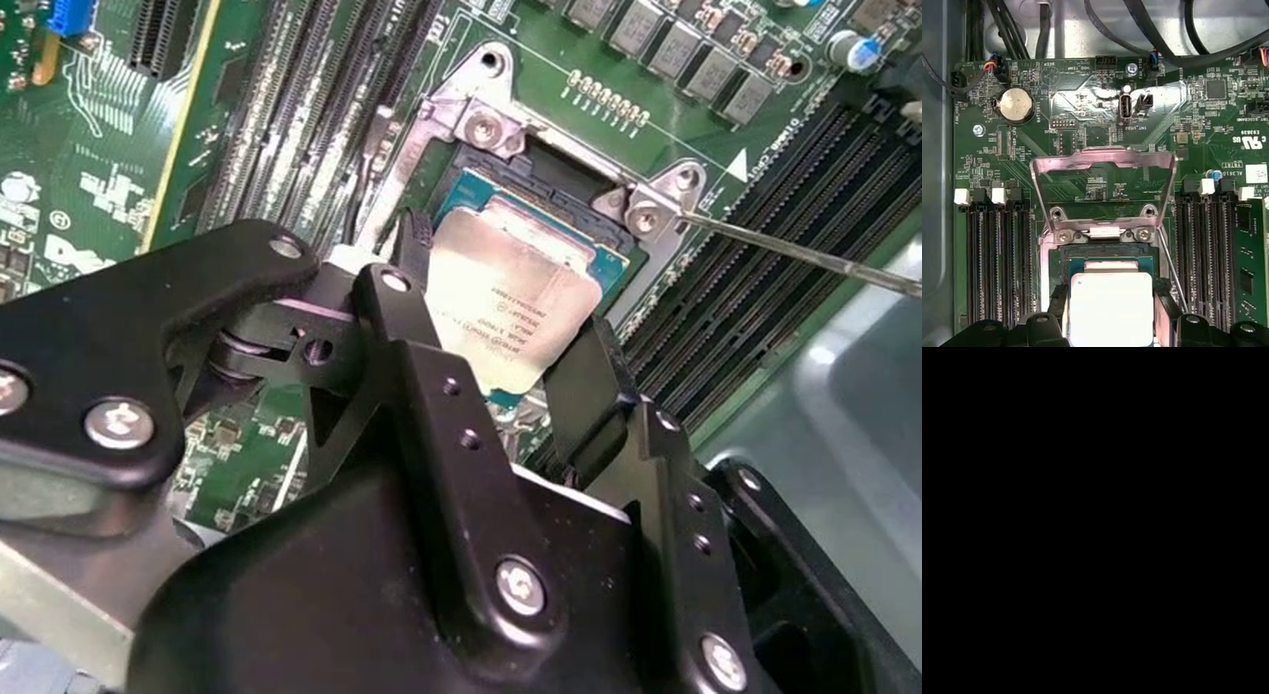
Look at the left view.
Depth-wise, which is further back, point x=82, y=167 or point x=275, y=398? point x=275, y=398
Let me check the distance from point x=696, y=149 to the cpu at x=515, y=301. 0.058 m
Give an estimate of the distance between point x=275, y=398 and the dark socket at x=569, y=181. 0.112 m
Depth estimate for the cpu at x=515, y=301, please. 0.151 m
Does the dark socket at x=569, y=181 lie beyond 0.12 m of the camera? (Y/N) Y
